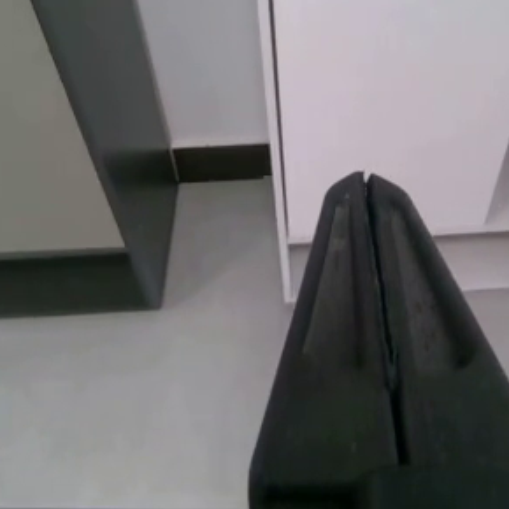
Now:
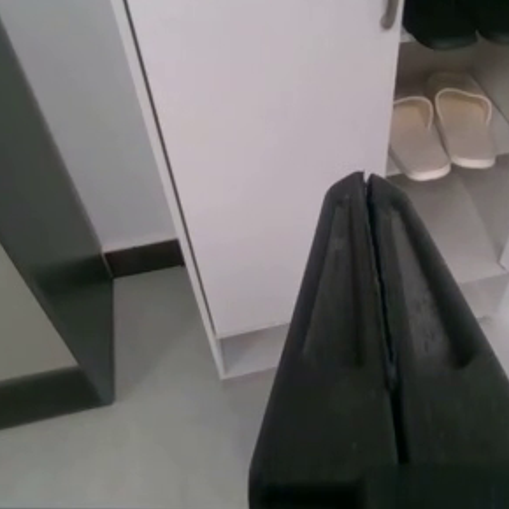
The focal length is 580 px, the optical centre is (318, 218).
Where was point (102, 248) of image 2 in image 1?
[172, 144]
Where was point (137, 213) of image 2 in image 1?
[217, 105]
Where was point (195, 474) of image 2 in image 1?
[243, 404]
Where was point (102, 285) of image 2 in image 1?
[166, 187]
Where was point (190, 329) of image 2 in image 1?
[258, 245]
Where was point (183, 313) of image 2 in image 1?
[252, 228]
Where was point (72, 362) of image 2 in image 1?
[121, 243]
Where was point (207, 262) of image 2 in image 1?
[297, 125]
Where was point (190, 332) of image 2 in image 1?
[257, 249]
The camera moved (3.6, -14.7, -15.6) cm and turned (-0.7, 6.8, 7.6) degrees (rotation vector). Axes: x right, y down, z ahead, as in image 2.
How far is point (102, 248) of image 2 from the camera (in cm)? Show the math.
In image 1: (172, 144)
Lens distortion: small
With the camera's turn undone = (172, 144) rotated by (0.7, -6.8, -7.6) degrees = (87, 159)
Disparity in y = 159 - 248 = -89 px
Pixels from centre = 159 - 218 = -59 px
Depth = (focal length * move down - pixels from centre * move ahead) / disparity = (580 * (-14.7) - (-59) * (-15.6)) / (-89) = (-8526 - 920.4) / (-89) = -9446.4 / (-89) = 106.1 cm
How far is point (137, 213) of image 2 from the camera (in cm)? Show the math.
In image 1: (217, 105)
Lens distortion: small
With the camera's turn undone = (217, 105) rotated by (0.7, -6.8, -7.6) degrees = (129, 114)
Disparity in y = 114 - 213 = -99 px
Pixels from centre = 114 - 218 = -104 px
Depth = (focal length * move down - pixels from centre * move ahead) / disparity = (580 * (-14.7) - (-104) * (-15.6)) / (-99) = (-8526 - 1622.4) / (-99) = -10148.4 / (-99) = 102.5 cm
